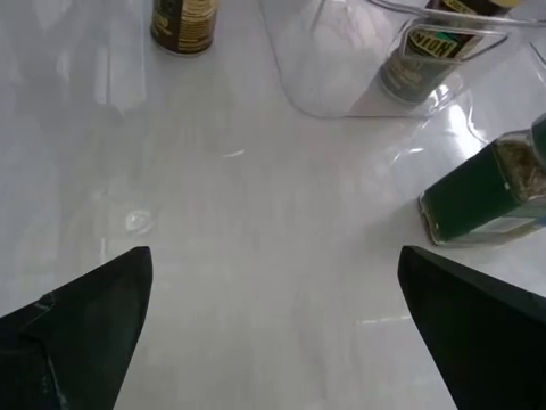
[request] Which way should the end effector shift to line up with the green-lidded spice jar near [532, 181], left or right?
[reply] Right.
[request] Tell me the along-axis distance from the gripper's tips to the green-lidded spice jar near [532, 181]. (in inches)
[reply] 3.5 inches.
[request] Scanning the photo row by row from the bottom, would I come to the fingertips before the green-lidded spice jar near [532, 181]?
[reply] Yes.
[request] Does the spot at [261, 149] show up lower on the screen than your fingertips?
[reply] No.
